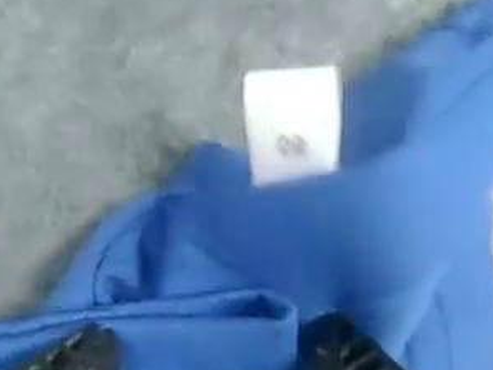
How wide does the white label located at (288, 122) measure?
17 mm
